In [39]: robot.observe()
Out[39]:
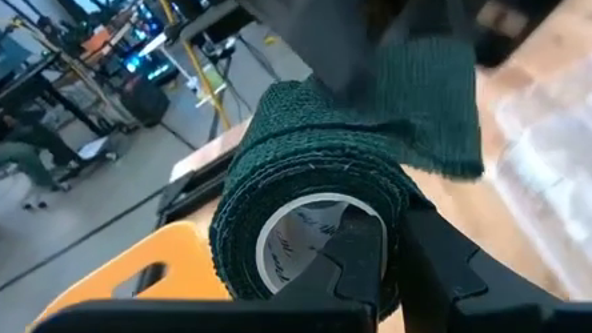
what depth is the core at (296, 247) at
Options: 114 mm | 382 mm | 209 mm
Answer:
114 mm
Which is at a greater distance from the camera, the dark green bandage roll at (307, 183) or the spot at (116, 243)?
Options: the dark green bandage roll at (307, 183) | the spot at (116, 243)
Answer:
the spot at (116, 243)
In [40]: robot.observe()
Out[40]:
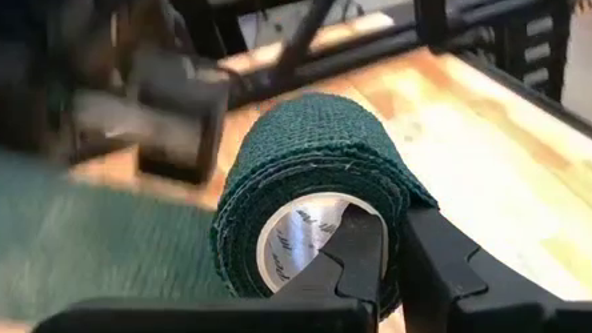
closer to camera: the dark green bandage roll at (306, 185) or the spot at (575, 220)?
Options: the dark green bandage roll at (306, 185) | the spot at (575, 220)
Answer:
the dark green bandage roll at (306, 185)
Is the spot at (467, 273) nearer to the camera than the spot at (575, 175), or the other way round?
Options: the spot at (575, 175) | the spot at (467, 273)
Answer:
the spot at (467, 273)
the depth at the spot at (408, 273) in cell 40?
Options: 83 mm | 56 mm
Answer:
83 mm
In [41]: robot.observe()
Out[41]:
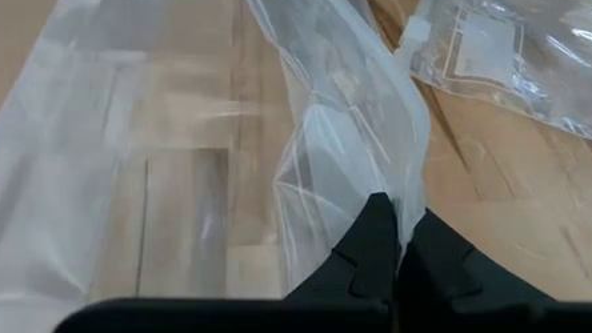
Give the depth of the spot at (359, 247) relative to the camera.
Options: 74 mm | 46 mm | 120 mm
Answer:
74 mm
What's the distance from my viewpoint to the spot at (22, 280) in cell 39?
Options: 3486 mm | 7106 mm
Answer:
3486 mm
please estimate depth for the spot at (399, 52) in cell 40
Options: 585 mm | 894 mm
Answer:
585 mm
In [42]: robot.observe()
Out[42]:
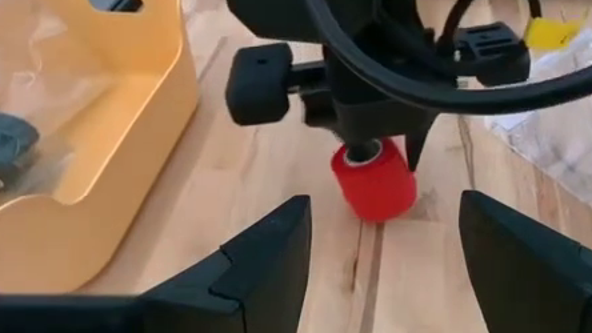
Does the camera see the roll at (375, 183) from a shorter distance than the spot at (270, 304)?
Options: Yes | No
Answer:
No
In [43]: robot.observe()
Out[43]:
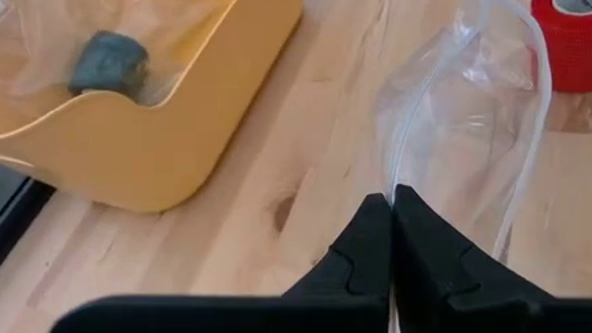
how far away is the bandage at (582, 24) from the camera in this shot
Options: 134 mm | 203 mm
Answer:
203 mm
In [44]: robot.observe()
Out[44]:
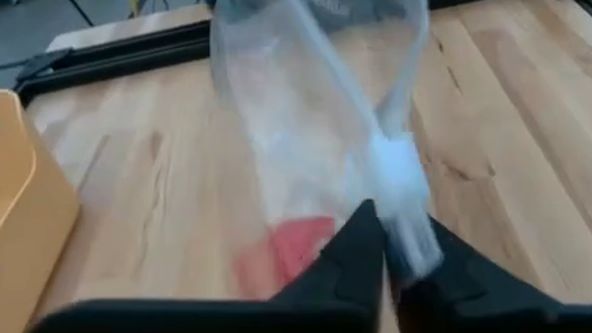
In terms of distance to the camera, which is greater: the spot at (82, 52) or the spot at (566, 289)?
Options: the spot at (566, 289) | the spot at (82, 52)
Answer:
the spot at (82, 52)
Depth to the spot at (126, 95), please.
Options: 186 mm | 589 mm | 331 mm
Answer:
589 mm
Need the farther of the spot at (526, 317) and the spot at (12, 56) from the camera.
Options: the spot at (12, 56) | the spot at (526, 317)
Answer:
the spot at (12, 56)
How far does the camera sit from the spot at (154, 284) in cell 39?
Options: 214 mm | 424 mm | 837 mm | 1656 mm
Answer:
424 mm
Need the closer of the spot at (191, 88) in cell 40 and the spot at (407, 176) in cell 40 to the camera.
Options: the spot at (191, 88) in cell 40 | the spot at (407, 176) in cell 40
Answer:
the spot at (407, 176) in cell 40
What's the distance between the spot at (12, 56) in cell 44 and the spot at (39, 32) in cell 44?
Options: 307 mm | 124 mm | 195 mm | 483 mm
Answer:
307 mm
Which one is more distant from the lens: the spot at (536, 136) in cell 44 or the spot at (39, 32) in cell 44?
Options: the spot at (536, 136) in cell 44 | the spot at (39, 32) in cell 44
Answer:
the spot at (39, 32) in cell 44
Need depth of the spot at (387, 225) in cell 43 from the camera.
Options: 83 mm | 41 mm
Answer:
83 mm
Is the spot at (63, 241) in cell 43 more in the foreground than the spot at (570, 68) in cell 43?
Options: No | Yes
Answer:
No
